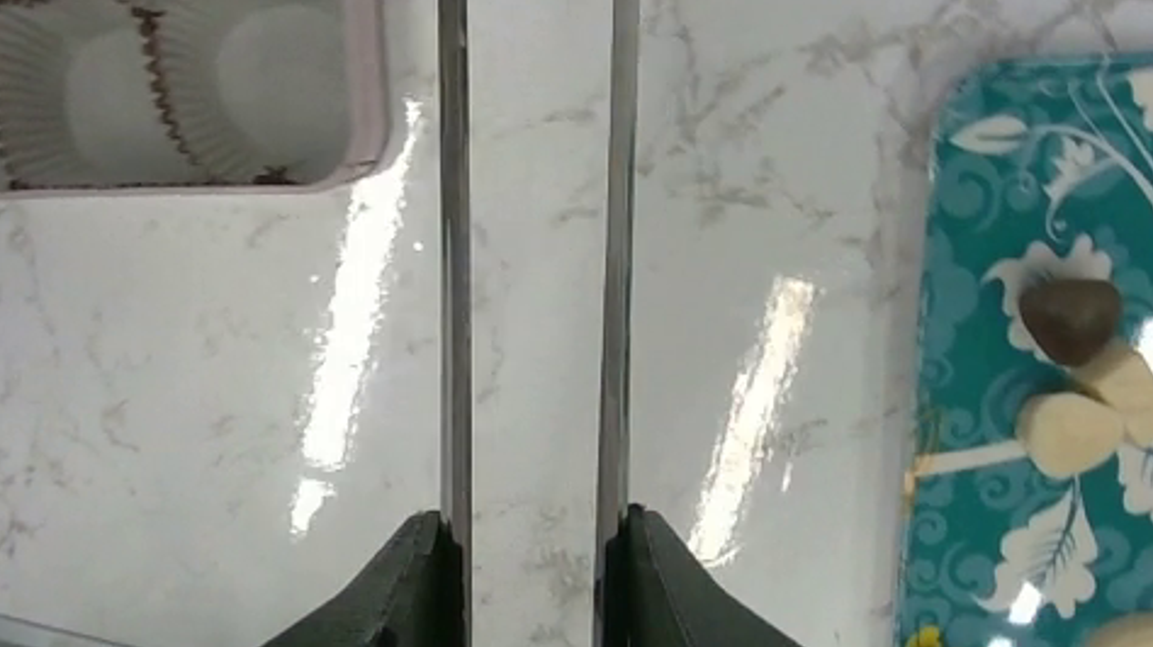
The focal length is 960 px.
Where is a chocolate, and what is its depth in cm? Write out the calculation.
Position in the image: (1069, 314)
Endpoints: (1025, 323), (1120, 323)
Size in the image = 1120 − 1025 = 95 px
Physical size ≈ 3.2 cm
Distance from the camera = focal length × physical size ÷ size in the image = 960 × 3.2 ÷ 95 = 32.3 cm
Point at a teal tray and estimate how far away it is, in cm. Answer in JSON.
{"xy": [1105, 169], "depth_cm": 33.0}
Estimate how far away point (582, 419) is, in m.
0.358
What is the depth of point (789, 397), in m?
0.357
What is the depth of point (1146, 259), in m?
0.339
